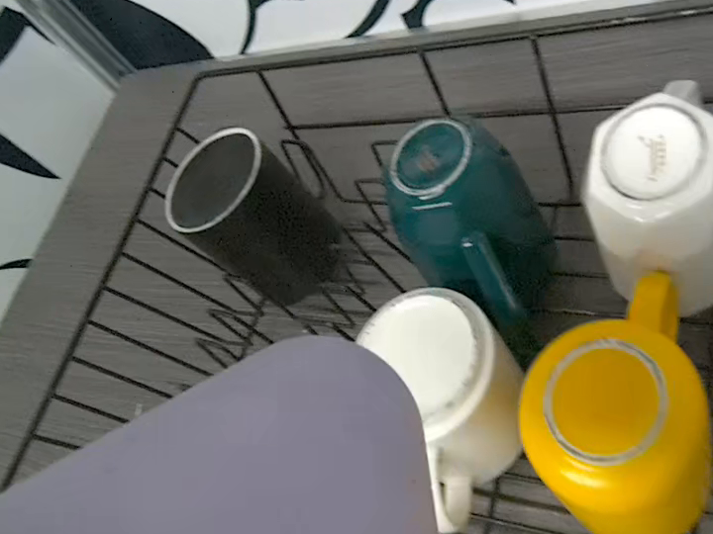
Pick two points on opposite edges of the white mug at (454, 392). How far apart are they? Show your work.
Actual size ≈ 10.7 cm
Edge pixels: (411, 291), (492, 479)
Size in the image = √((492 − 411)² + (479 − 291)²) = 205 px
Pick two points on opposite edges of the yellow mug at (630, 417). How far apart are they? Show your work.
Actual size ≈ 7.8 cm
Edge pixels: (524, 448), (706, 395)
Size in the image = √((706 − 524)² + (448 − 395)²) = 190 px
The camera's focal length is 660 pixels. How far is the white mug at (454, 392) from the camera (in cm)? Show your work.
Depth = focal length × actual size ÷ size in the image = 660 × 10.7 ÷ 205 = 34.4 cm
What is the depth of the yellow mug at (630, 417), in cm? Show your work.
Depth = focal length × actual size ÷ size in the image = 660 × 7.8 ÷ 190 = 27.1 cm
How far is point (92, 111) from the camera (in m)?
0.847
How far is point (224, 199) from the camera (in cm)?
44.2
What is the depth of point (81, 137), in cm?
83.6
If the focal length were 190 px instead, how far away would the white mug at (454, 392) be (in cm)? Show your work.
Depth = focal length × actual size ÷ size in the image = 190 × 10.7 ÷ 205 = 9.9 cm
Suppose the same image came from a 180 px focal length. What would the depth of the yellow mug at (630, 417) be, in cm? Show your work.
Depth = focal length × actual size ÷ size in the image = 180 × 7.8 ÷ 190 = 7.4 cm
